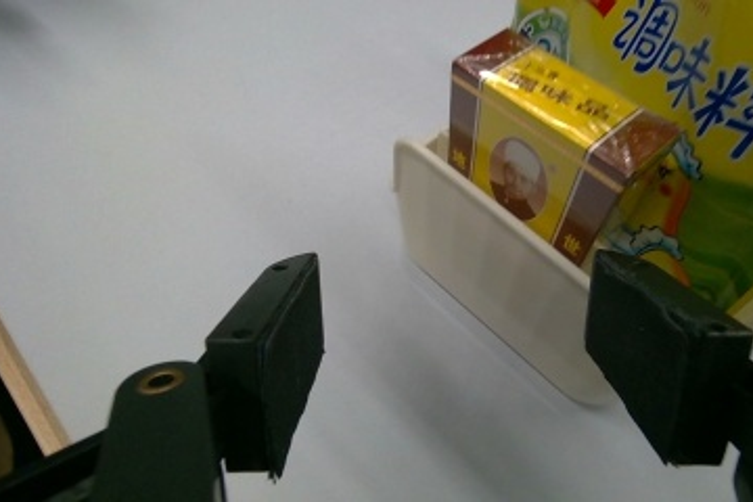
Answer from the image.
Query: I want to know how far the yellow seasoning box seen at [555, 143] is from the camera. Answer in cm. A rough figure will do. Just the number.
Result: 12
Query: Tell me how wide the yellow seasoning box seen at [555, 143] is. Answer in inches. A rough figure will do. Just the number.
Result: 2
